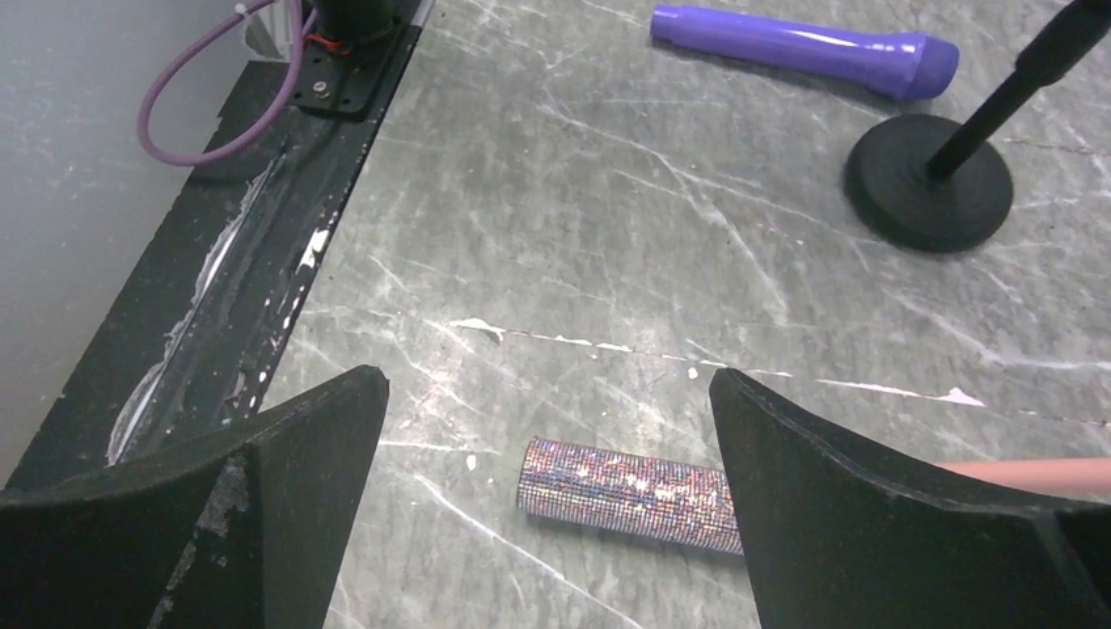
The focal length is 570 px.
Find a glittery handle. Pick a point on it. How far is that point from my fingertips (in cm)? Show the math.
Where the fingertips would meet: at (543, 383), depth ≈ 14.9 cm
Glittery handle: at (630, 492), depth ≈ 28.1 cm
Forward = object depth - fingertip depth = 28.1 - 14.9 = 13.2 cm
Right of the fingertips ≈ 3.8 cm
Down from the fingertips ≈ 7.0 cm
Total distance = sqrt(forward^2 + right^2 + down^2) = sqrt(13.2^2 + 3.8^2 + 7.0^2) = 15.4 cm
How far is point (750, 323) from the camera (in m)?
0.366
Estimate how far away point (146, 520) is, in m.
0.068
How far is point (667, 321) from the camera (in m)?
0.367
